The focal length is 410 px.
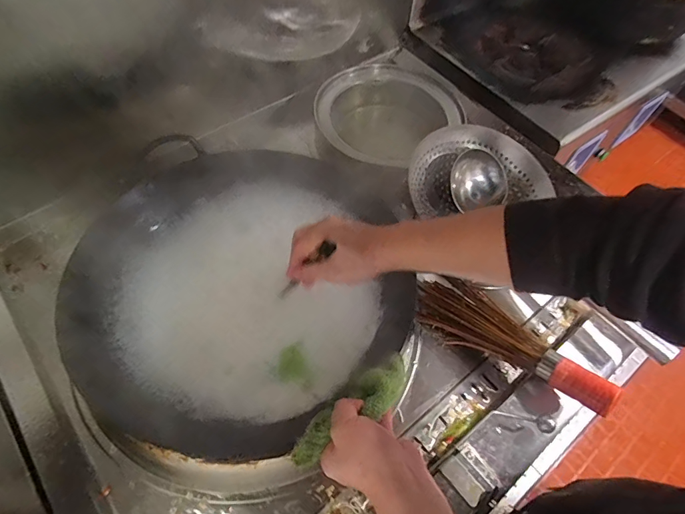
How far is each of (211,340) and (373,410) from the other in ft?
0.820

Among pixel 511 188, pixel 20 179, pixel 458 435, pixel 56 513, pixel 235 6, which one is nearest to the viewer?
pixel 56 513

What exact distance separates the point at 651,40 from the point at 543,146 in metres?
0.552

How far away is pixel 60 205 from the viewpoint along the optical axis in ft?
2.419

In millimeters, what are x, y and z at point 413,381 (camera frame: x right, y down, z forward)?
(111, 194, 638)

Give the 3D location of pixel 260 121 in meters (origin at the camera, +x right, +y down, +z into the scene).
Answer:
(-0.170, -0.282, 0.872)

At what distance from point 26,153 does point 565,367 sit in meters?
0.875

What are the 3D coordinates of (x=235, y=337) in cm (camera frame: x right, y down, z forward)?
(-14.1, 10.7, 54.6)

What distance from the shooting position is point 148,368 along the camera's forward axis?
0.514 meters

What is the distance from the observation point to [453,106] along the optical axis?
899mm

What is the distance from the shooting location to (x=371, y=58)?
1.005 metres

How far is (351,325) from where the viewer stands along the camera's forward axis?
558 mm

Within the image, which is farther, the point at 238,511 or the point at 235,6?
the point at 235,6

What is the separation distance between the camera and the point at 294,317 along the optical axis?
0.557 meters

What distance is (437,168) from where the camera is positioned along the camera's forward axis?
0.789 metres

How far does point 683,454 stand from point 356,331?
1554 mm

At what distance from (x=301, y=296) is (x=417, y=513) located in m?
0.310

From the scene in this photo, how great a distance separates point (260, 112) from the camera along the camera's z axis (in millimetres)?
859

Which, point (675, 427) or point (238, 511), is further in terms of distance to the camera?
point (675, 427)

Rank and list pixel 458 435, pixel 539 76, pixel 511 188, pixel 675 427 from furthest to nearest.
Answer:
pixel 675 427
pixel 539 76
pixel 511 188
pixel 458 435

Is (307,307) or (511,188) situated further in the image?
(511,188)

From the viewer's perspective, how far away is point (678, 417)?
1.434 metres

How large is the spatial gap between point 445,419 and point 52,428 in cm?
55.0
